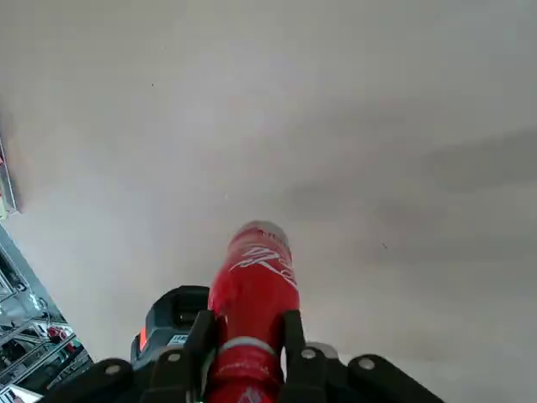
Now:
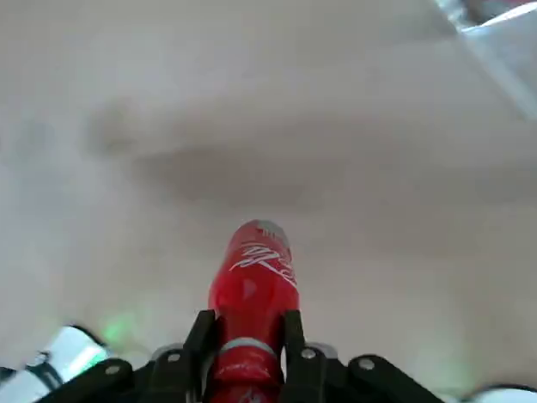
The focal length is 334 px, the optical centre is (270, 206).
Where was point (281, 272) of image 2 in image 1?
moved
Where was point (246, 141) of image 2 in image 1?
[403, 127]
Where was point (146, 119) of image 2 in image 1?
[262, 123]
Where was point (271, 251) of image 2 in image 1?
moved
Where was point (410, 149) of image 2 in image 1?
out of view
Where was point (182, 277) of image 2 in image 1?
[319, 308]
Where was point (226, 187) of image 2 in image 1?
[376, 193]
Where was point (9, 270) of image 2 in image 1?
[129, 306]
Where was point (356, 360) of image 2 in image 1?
on the gripper
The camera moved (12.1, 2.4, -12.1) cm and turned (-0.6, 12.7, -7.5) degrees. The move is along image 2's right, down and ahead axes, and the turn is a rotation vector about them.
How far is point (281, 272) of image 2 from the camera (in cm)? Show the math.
Match in image 1: it moved, so can't triangulate
Depth ≈ 17.3 cm
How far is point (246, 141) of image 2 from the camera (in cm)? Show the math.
Match in image 1: (403, 127)
Lens distortion: small
Corrected for the turn = (403, 127) rotated by (0.6, -12.7, 7.5) degrees = (332, 141)
Parallax in x = 332 − 246 = 86 px
Pixels from centre = 332 − 270 = 62 px
Depth = (focal length × move right − pixels from centre × move ahead) ÷ parallax = (334 × 12.1 − 62 × (-12.1)) ÷ 86 = (4041.4 − (-750.2)) ÷ 86 = 4791.6 ÷ 86 = 55.7 cm
